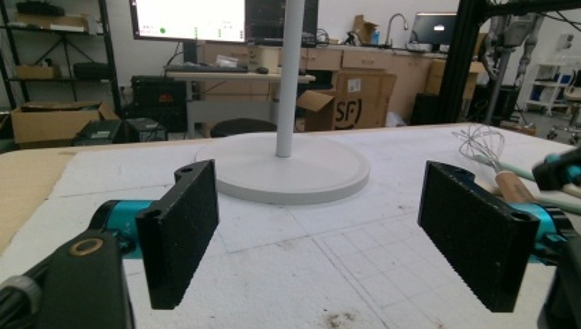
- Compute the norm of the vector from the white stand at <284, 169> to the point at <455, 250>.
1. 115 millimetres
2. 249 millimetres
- 2
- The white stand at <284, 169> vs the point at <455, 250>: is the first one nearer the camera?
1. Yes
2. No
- 2
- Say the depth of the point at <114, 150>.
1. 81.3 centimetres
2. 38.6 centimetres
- 2
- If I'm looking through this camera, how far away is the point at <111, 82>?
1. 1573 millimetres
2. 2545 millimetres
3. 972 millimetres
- 2
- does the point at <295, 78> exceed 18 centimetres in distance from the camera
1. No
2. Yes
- 2
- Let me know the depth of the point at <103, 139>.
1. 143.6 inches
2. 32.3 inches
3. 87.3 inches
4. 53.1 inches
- 4
